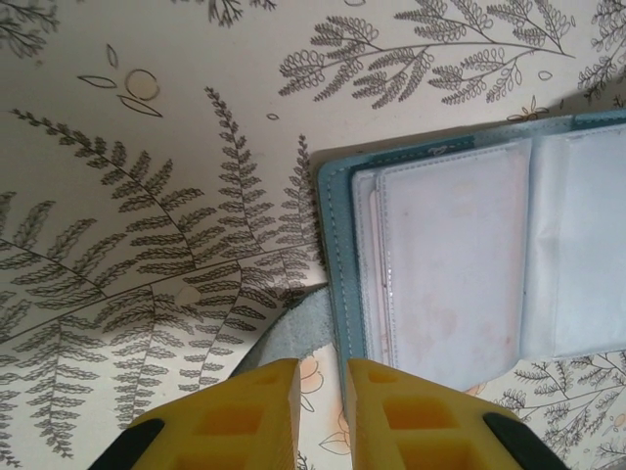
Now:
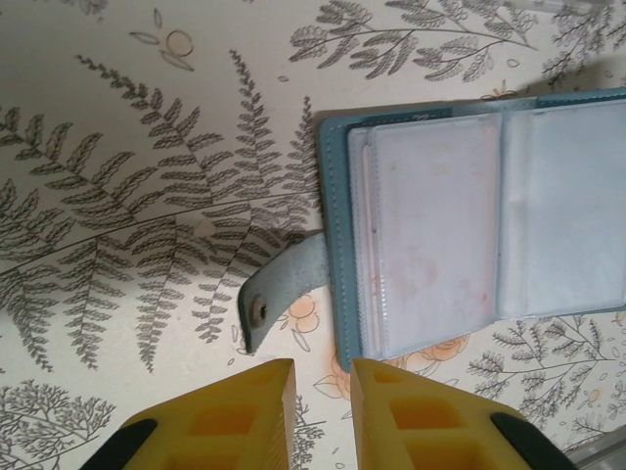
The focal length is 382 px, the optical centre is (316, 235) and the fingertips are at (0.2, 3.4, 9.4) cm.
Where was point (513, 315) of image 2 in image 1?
[538, 356]
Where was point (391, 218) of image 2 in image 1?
[404, 270]
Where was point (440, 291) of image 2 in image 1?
[459, 340]
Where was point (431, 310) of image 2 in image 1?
[449, 362]
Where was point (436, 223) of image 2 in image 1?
[455, 270]
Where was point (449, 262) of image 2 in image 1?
[469, 309]
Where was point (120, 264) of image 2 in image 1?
[90, 344]
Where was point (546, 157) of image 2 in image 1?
[583, 187]
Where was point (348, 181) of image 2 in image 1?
[353, 231]
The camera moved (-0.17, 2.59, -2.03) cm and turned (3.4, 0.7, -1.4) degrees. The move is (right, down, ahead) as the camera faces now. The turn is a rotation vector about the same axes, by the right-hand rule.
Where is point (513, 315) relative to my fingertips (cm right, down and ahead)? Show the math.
In image 1: (538, 356)
Lens distortion: small
Corrected for the turn = (538, 356) rotated by (-3.4, -0.7, 1.4) degrees = (533, 386)
Parallax in y = 386 - 315 = 71 px
Pixels from centre = 386 - 235 = 151 px
Depth = (focal length * move down - pixels from centre * move ahead) / parallax = (382 * 2.59 - 151 * (-2.03)) / 71 = (989.38 - (-306.53)) / 71 = 1295.91 / 71 = 18.3 cm
Right of the camera = (x - centre x) * depth / focal length = (513 - 316) * 18.3 / 382 = 9.4 cm
Down from the camera = (y - centre y) * depth / focal length = (315 - 235) * 18.3 / 382 = 3.8 cm
Offset = (right, down, depth) - fingertips = (9.4, 3.8, 18.3) - (0.2, 3.4, 9.4) = (9.2, 0.4, 8.9) cm
Between the fingers? no
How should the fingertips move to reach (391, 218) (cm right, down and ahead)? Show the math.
In image 1: (404, 270)
Lens distortion: small
Corrected for the turn = (404, 270) rotated by (-3.4, -0.7, 1.4) degrees = (399, 295)
Parallax in y = 295 - 218 = 77 px
Pixels from centre = 295 - 235 = 60 px
Depth = (focal length * move down - pixels from centre * move ahead) / parallax = (382 * 2.59 - 60 * (-2.03)) / 77 = (989.38 - (-121.8)) / 77 = 1111.18 / 77 = 14.4 cm
Right of the camera = (x - centre x) * depth / focal length = (391 - 316) * 14.4 / 382 = 2.8 cm
Down from the camera = (y - centre y) * depth / focal length = (218 - 235) * 14.4 / 382 = -0.6 cm
Offset = (right, down, depth) - fingertips = (2.8, -0.6, 14.4) - (0.2, 3.4, 9.4) = (2.6, -4.0, 5.0) cm
Between the fingers? no
